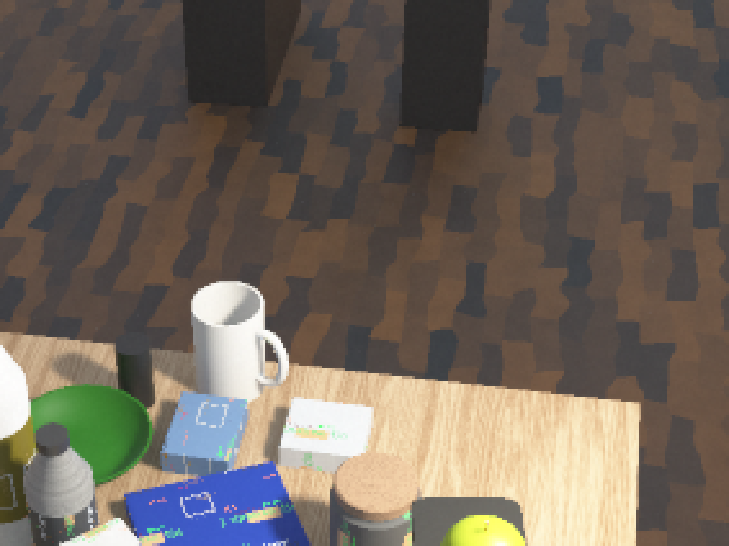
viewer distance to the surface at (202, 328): 5.2 ft
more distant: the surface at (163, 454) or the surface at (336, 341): the surface at (336, 341)
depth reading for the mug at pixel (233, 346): 5.2 ft
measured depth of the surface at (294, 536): 4.8 ft
